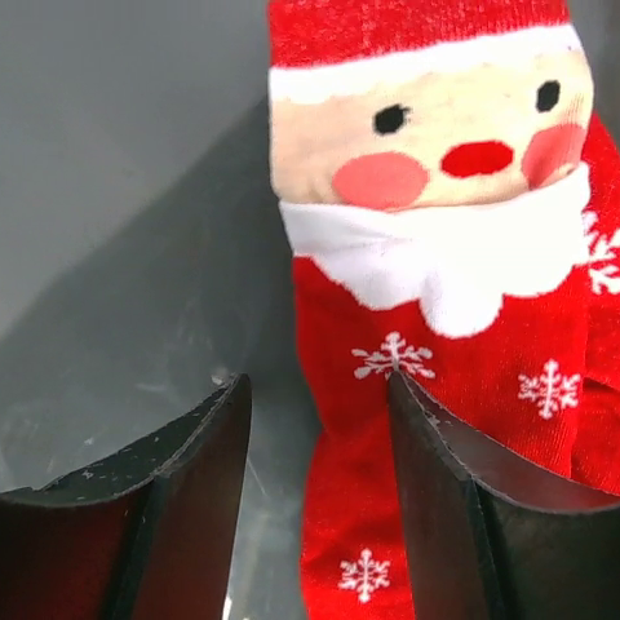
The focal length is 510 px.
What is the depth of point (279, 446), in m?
0.16
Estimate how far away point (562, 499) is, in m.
0.06
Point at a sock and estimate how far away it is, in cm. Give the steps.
Pixel: (430, 177)
Endpoints: (296, 310), (587, 310)
Size in pixels = 587 - 296 = 291 px
Physical size ~ 7.4 cm
Depth = focal length * physical size / size in pixels = 510 * 7.4 / 291 = 13.0 cm
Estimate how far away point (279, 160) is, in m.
0.12
